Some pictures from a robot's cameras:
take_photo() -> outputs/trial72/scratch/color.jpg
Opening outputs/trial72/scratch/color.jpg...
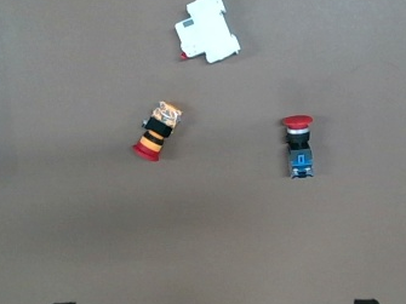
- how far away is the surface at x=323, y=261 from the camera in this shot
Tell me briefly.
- Estimated at 66.0 cm.
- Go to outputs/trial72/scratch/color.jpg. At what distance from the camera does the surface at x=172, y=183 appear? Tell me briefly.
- Approximately 66.2 cm.
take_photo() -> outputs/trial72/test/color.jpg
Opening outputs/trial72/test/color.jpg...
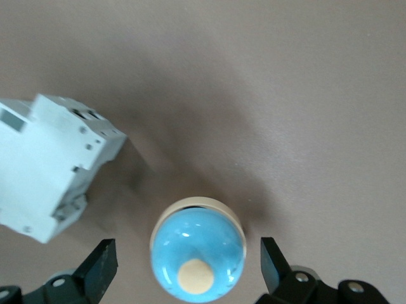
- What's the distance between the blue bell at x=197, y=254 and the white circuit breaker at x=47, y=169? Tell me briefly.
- approx 9.5 cm
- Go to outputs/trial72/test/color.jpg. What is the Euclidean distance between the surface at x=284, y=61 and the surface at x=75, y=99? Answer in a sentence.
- It comes to 14.0 cm.
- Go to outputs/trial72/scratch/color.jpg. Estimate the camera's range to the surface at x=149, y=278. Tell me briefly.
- Approximately 69.4 cm.
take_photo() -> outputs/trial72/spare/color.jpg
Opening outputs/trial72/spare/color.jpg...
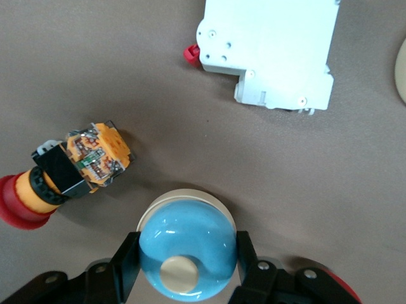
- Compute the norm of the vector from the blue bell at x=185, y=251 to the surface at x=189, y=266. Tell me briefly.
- 0.7 cm or so.
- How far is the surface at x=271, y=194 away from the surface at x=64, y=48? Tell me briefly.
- ~16.3 cm
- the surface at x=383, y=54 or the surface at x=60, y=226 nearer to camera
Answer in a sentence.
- That would be the surface at x=383, y=54.
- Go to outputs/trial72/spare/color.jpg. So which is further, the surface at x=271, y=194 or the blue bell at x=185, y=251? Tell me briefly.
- the surface at x=271, y=194
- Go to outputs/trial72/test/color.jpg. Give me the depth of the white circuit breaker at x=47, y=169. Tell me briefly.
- About 13.4 cm.
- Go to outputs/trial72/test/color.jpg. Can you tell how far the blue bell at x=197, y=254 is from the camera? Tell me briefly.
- 13.6 cm from the camera.
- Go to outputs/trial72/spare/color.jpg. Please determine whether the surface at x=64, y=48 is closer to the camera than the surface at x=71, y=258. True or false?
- true
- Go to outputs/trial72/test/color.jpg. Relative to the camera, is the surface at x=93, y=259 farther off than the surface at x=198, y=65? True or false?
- false
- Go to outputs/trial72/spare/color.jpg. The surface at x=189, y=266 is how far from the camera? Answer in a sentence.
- The camera is 12.1 cm from the surface at x=189, y=266.
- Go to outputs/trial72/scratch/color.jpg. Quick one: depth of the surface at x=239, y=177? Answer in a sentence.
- It's 65.0 cm away.
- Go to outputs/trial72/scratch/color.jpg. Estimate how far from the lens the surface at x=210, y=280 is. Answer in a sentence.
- The depth is 68.4 cm.
